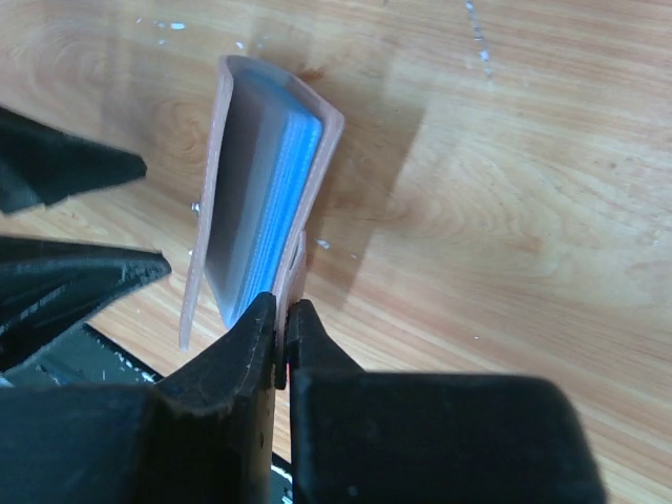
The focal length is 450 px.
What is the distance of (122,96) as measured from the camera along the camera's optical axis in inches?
9.33

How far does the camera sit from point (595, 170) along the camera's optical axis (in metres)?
0.152

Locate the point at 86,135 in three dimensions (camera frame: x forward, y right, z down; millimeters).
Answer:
(259, -150, -70)

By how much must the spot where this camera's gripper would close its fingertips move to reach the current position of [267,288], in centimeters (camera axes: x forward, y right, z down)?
(1.7, -0.9, -0.4)

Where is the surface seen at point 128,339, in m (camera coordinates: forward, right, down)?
(0.298, -0.142, 0.060)

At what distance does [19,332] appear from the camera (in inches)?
6.81

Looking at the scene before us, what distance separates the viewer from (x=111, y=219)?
0.270m

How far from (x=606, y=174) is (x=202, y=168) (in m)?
0.174

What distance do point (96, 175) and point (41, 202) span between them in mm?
32

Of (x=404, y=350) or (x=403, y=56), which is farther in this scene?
(x=404, y=350)

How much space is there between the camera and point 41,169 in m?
0.206

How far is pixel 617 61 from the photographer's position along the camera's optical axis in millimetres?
142

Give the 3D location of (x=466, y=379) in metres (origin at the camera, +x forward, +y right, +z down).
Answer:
(0.035, 0.010, 0.010)

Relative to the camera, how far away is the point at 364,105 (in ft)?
0.589

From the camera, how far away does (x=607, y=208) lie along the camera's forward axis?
6.06 inches

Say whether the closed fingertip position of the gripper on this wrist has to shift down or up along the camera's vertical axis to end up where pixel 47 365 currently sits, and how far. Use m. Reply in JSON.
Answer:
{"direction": "down", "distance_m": 0.078}

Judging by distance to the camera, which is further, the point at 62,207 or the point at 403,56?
the point at 62,207

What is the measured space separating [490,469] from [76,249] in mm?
176

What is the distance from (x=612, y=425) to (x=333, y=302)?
118 millimetres

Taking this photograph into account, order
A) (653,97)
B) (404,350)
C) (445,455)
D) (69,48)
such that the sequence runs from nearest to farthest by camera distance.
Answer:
1. (445,455)
2. (653,97)
3. (404,350)
4. (69,48)

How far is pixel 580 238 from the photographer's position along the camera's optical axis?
6.30 inches

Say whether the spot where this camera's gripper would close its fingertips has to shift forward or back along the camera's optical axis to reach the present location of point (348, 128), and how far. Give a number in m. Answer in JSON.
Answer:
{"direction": "forward", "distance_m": 0.037}

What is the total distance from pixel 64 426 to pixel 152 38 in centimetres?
23.2

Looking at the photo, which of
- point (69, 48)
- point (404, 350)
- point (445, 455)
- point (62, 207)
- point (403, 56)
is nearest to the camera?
point (445, 455)

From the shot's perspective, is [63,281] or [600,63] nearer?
[600,63]

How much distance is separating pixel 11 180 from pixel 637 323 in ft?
0.881

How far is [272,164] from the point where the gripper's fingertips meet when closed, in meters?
0.046
